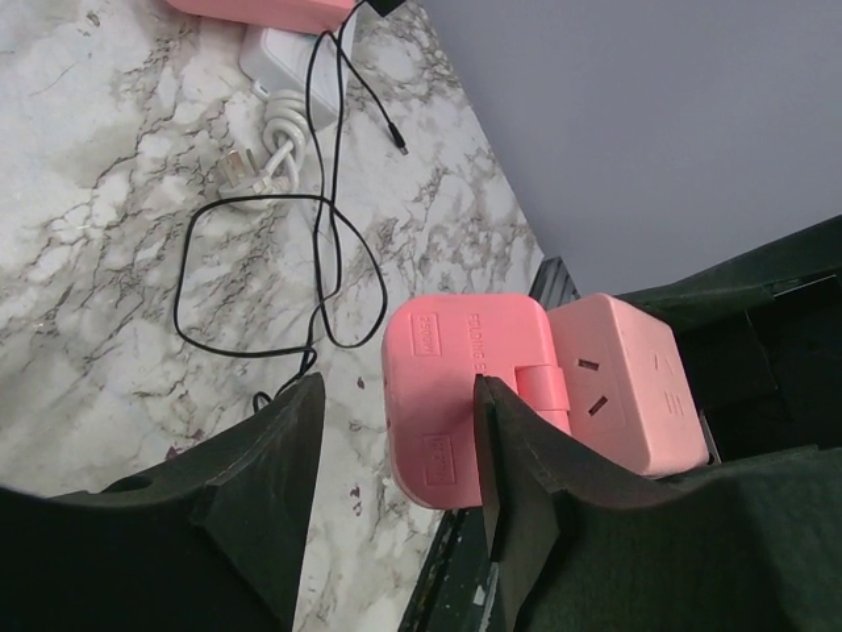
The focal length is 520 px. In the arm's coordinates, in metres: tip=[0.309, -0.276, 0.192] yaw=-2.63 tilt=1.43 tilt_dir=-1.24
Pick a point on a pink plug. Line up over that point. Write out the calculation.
Pink plug: pixel (441, 389)
Going straight down, the gripper lands at: (382, 393)
Gap right in the image ≈ 0.013 m
Gap up in the image ≈ 0.002 m
Image right, in the arm's axes = (cos(yaw), sin(yaw)) = (cos(-2.63), sin(-2.63)) = (-0.872, -0.490)
Image up, in the arm's axes = (-sin(yaw), cos(yaw)) = (0.490, -0.872)
Move = gap right × image right + gap up × image up = 0.013 × (-0.872, -0.490) + 0.002 × (0.490, -0.872) = (-0.010, -0.008) m
Target = tip + move = (0.309, -0.276) + (-0.010, -0.008) = (0.299, -0.284) m
Distance to move = √((-0.010)² + (-0.008)²) = 0.013 m
Already lined up (within 0.02 m)? 0.013 < 0.02, so yes
